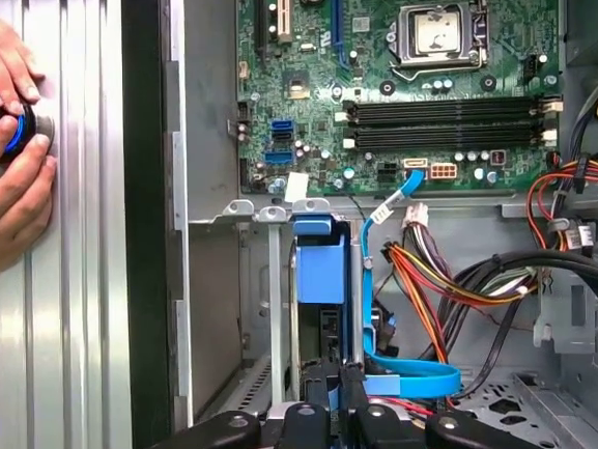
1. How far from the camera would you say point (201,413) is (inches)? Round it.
About 10 in
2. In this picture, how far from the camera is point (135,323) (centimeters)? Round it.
About 19 cm
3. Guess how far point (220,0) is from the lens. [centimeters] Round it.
About 32 cm
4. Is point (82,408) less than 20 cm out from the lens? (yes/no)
No
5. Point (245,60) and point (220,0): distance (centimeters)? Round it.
About 5 cm
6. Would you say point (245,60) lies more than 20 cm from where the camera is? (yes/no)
Yes
